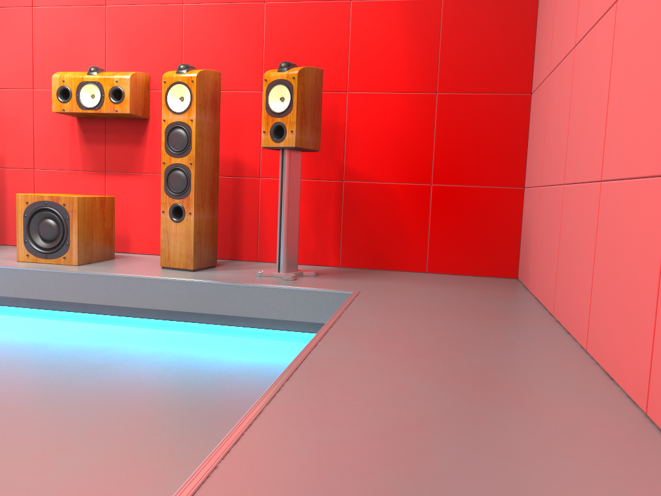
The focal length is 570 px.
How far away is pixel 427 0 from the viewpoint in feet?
10.2

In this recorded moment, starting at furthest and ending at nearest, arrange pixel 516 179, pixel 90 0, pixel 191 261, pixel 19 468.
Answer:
pixel 90 0 → pixel 516 179 → pixel 191 261 → pixel 19 468

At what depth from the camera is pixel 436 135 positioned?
317 centimetres

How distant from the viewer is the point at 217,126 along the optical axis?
120 inches

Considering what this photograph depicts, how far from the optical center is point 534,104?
2954 millimetres

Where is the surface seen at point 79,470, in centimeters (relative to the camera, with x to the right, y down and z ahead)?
(-60, 53, 137)

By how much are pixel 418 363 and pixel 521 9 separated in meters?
2.32

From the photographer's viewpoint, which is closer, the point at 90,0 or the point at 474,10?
the point at 474,10

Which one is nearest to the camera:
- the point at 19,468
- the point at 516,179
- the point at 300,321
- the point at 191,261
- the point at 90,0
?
the point at 19,468

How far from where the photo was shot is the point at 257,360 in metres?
2.31

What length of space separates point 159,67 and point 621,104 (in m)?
2.73

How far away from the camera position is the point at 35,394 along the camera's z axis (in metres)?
1.85

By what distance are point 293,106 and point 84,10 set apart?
1714mm

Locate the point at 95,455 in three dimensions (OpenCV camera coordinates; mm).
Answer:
(-597, 526, 1451)

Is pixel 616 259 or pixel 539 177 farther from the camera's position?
pixel 539 177

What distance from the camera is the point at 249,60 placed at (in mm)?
3327

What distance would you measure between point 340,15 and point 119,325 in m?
2.04

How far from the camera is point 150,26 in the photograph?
342cm

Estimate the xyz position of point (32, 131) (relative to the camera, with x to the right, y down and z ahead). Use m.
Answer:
(-1.89, -0.74, 3.63)

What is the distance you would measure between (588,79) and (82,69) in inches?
116

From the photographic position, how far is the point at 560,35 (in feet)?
7.76

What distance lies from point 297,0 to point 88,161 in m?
1.61
